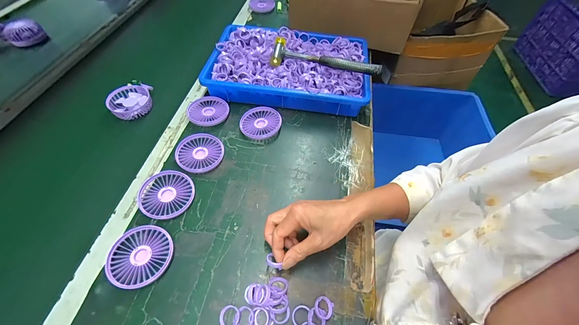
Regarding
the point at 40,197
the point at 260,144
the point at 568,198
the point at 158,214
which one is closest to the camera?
the point at 568,198

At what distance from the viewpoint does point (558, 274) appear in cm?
16.1

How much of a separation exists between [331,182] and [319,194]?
3.6cm

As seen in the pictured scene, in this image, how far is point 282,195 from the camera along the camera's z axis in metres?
0.442

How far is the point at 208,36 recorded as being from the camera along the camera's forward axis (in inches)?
62.60

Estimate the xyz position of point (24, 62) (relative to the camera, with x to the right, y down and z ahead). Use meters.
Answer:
(-0.787, -0.298, 0.734)

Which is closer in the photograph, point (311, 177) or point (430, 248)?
point (430, 248)

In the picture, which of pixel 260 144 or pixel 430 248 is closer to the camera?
pixel 430 248

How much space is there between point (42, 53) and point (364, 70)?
0.950 meters

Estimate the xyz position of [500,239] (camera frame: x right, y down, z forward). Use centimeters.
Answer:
(17.2, 6.3, 20.1)

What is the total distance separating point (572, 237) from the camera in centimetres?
16.0

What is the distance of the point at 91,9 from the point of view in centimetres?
92.7

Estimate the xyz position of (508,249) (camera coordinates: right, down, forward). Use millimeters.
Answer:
(168, 67, 190)

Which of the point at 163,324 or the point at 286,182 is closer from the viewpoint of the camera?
the point at 163,324

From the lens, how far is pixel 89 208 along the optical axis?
2.602 feet

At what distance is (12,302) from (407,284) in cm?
88.4

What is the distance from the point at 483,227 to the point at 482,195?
0.033m

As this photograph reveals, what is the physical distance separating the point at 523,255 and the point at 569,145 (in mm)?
96

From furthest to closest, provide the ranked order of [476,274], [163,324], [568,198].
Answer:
[163,324] → [476,274] → [568,198]

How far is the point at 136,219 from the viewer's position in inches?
16.06

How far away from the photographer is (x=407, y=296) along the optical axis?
0.851ft

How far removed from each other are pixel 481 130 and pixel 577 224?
97.6 cm

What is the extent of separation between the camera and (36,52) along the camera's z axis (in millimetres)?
741
